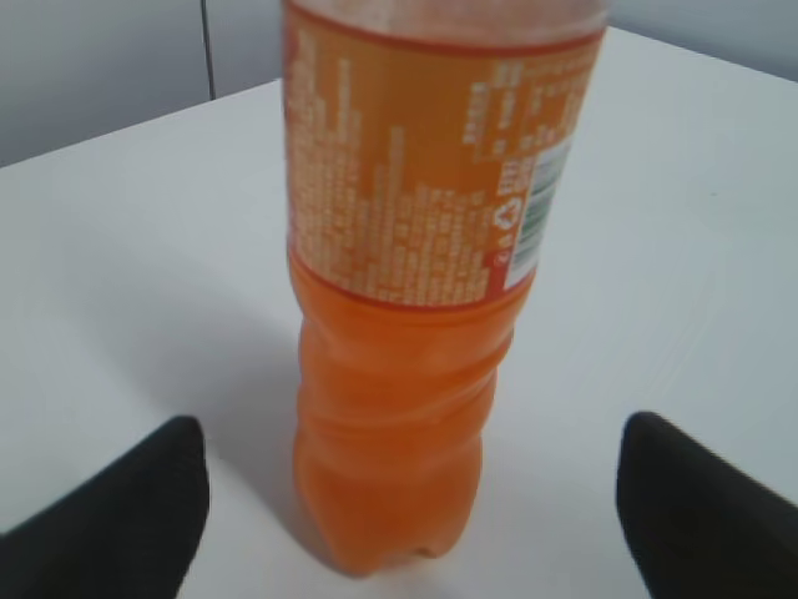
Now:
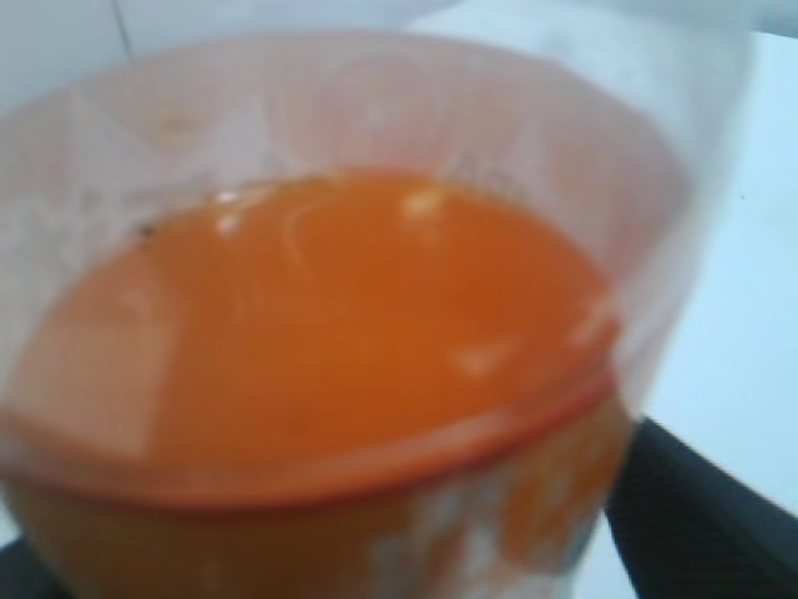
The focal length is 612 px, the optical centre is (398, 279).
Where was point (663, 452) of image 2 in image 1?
on the gripper
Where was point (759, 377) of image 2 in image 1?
[693, 311]
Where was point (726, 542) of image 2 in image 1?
on the gripper
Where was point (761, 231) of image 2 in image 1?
[717, 215]
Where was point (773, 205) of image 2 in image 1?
[731, 198]
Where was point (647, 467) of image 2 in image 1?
on the gripper
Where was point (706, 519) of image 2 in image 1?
on the gripper
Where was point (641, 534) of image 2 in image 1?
on the gripper
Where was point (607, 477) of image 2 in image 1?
on the gripper
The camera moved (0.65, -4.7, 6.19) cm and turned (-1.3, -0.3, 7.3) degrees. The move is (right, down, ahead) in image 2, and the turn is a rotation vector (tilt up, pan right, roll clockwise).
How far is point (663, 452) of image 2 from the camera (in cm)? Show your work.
In image 1: it moves with the camera, so can't triangulate
Estimated depth ≈ 9.9 cm
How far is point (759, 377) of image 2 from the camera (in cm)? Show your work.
In image 1: (693, 311)
Lens distortion: small
Corrected for the turn = (693, 311) rotated by (1.3, 0.3, -7.3) degrees = (698, 259)
Parallax in y = 259 − 377 = -118 px
Pixels from centre = 259 − 279 = -20 px
Depth = (focal length × move down − pixels from centre × move ahead) / parallax = (612 × (-4.7) − (-20) × 6.19) / (-118) = (-2876.4 − (-123.8)) / (-118) = -2752.6 / (-118) = 23.3 cm
